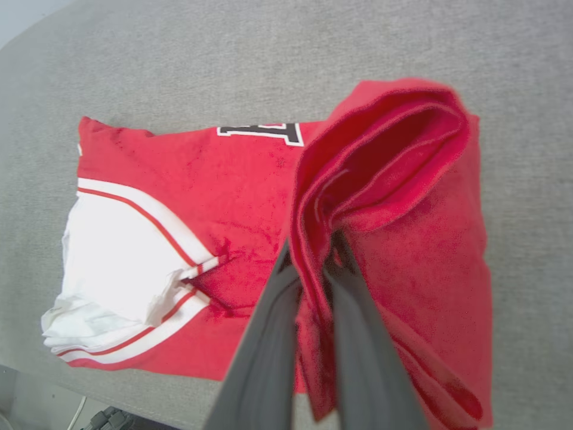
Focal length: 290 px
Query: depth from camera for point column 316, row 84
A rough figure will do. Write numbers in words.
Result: eight inches
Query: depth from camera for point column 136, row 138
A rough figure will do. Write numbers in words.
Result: nine inches
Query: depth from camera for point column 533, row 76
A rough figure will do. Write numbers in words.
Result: six inches
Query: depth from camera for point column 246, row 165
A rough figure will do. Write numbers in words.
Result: eight inches
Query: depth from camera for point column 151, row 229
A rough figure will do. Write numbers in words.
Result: eight inches
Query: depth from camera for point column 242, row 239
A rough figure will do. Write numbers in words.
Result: eight inches
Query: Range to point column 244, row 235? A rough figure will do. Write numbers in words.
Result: eight inches
